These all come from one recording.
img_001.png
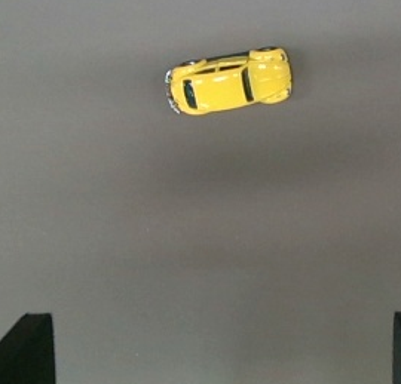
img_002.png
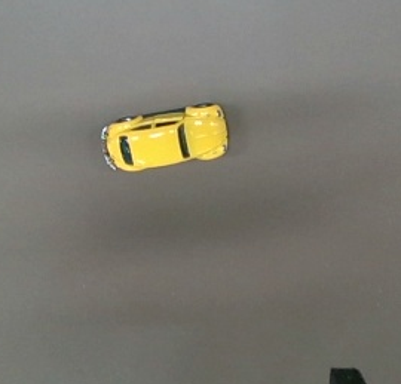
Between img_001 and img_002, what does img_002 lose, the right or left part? left
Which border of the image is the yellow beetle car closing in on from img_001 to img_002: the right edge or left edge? left edge
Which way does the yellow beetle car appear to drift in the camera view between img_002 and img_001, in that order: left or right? right
